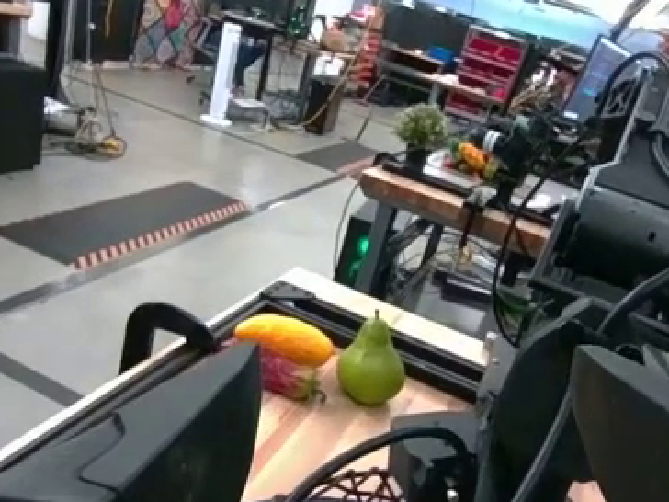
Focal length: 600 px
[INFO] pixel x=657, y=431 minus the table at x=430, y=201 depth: -168 centimeters
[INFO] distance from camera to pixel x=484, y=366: 79 centimeters
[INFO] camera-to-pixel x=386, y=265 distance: 228 centimeters
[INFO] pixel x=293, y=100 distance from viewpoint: 603 centimeters
